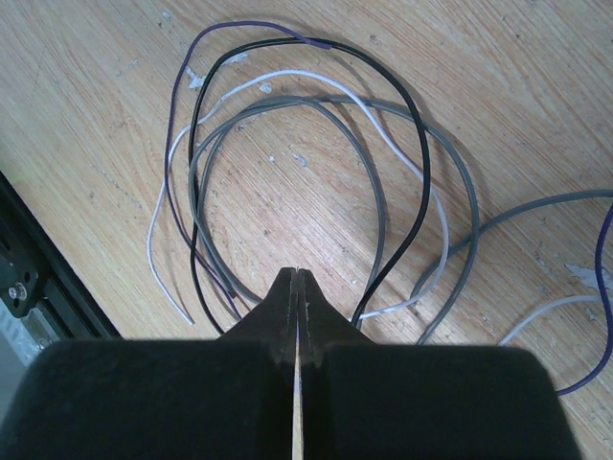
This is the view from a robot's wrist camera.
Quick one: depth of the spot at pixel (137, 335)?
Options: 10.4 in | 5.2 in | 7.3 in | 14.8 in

10.4 in

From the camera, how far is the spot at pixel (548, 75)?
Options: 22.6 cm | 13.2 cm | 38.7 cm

13.2 cm

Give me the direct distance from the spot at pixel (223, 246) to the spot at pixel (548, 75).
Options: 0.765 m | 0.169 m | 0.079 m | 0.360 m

0.169 m

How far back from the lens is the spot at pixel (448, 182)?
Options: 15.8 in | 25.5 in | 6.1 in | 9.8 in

6.1 in

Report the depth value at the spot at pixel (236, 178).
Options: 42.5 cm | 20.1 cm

20.1 cm

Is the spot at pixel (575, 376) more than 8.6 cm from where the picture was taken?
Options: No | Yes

Yes

